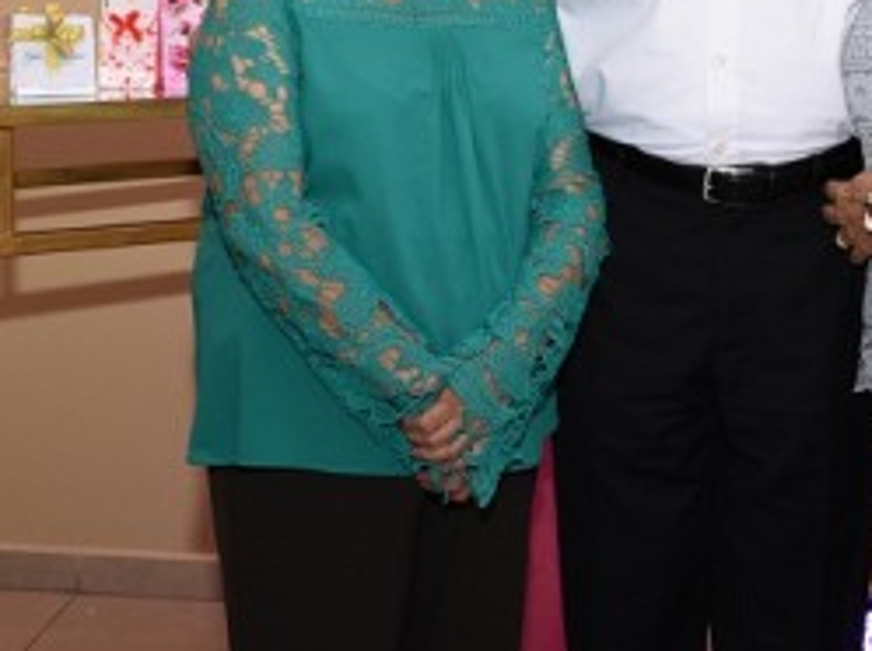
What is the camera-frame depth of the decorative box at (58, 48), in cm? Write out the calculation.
Opposite edges: (54, 5), (53, 102)
Actual size parallel to the image plane ≈ 13.0 cm
Size in pixels = √((54 − 53)² + (102 − 5)²) = 97 px
Focal length ≈ 1780 px
Depth = focal length × actual size / size in pixels = 1780 × 13.0 / 97 = 238.6 cm
